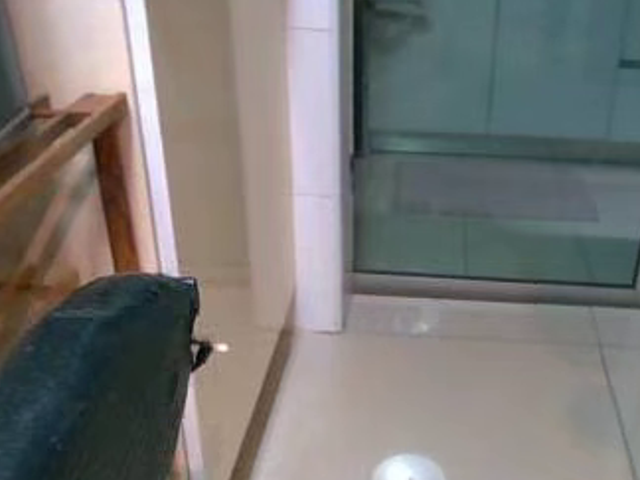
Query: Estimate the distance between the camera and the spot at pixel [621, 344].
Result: 1330 mm.
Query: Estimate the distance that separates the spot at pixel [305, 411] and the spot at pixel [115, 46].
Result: 688 mm.
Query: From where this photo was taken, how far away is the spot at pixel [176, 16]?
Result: 745 mm.
